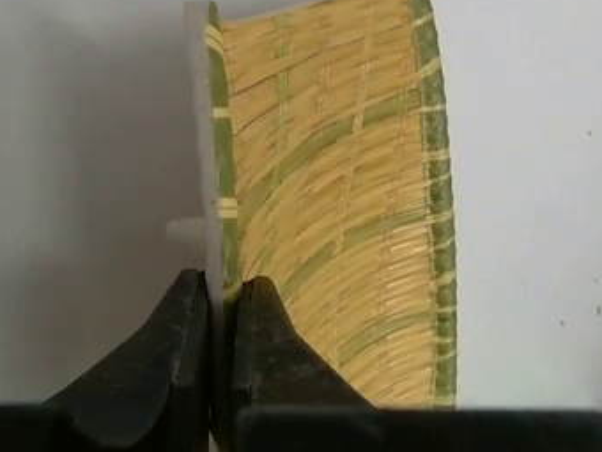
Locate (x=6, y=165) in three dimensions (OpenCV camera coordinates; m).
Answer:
(-0.065, -0.013, 0.148)

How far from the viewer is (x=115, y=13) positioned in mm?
164

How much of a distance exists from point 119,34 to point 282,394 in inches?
4.50

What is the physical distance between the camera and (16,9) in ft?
0.473

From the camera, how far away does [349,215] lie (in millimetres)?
221

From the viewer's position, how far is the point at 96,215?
0.556ft

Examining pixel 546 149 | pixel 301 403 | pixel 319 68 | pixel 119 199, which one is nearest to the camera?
pixel 301 403

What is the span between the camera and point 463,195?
0.328 m

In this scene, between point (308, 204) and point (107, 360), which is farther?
point (308, 204)

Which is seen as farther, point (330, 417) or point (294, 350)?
point (294, 350)

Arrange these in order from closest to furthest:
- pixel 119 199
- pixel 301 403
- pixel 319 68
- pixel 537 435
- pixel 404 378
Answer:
pixel 537 435, pixel 301 403, pixel 119 199, pixel 319 68, pixel 404 378

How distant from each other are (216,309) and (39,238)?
5.9 cm

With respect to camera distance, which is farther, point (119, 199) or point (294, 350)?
point (119, 199)

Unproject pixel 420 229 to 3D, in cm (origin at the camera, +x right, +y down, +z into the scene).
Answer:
(4.1, 0.1, 24.6)

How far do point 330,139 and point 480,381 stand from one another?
0.226 metres

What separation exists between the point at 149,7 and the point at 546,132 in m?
0.287

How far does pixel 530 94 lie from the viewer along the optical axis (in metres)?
0.372

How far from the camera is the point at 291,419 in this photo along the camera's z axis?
0.038m

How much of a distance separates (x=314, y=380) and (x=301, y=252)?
0.120 meters

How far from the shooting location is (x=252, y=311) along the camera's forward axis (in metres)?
0.118

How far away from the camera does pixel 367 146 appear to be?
21.9 cm

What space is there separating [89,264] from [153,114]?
0.042m

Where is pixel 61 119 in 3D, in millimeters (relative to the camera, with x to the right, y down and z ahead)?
(-56, -25, 157)
